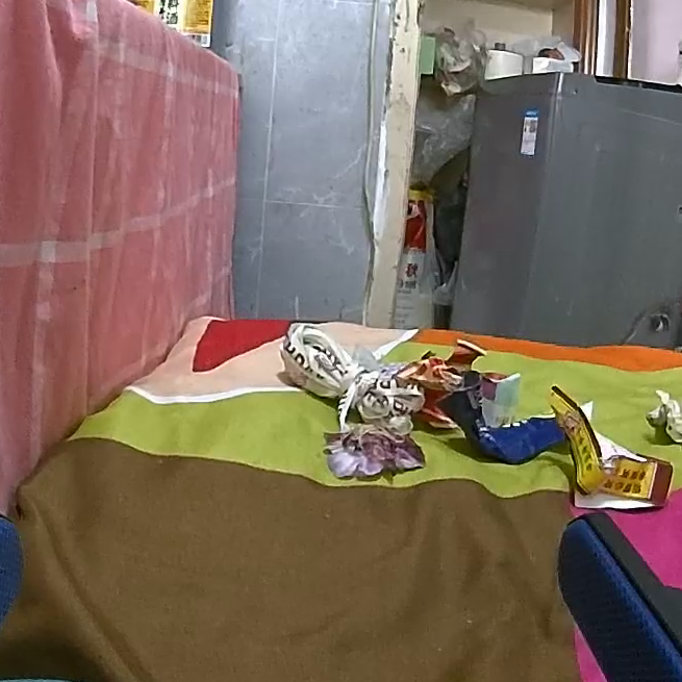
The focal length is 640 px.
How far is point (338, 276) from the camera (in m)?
0.92
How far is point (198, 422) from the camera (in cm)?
33.5
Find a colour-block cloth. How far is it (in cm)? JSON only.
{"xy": [281, 571], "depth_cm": 23.8}
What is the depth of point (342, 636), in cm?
21.0
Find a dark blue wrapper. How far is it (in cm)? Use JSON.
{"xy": [510, 432], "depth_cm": 35.2}
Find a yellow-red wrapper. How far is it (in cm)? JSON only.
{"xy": [620, 472], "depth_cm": 28.7}
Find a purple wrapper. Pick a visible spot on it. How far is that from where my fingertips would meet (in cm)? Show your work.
Where the fingertips would meet: pixel (282, 500), depth ≈ 13.1 cm
Purple wrapper: pixel (372, 451), depth ≈ 31.4 cm
Ahead = object depth − fingertip depth = 31.4 − 13.1 = 18.3 cm
Right of the fingertips ≈ 4.4 cm
Down from the fingertips ≈ 2.4 cm
Total distance = √(ahead² + right² + down²) = √(18.3² + 4.4² + 2.4²) = 19.0 cm
